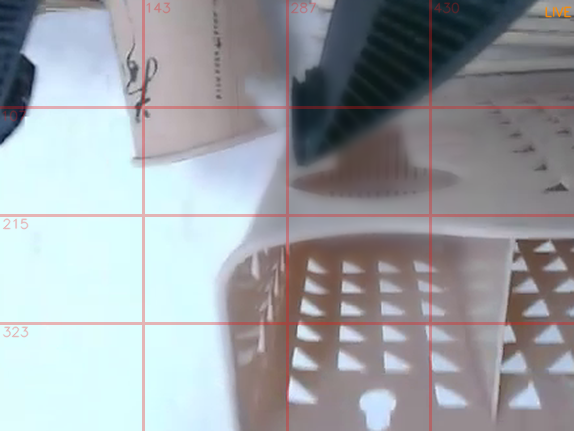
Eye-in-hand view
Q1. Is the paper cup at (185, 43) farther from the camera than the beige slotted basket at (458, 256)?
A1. no

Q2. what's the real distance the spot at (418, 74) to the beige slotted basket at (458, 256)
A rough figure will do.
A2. 17 centimetres

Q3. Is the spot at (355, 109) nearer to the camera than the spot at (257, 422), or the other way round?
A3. the spot at (355, 109)

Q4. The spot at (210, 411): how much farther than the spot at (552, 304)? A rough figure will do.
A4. 12 centimetres

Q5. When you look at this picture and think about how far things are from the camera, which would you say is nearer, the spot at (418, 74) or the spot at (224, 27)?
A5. the spot at (418, 74)

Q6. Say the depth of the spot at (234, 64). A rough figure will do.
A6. 22 centimetres

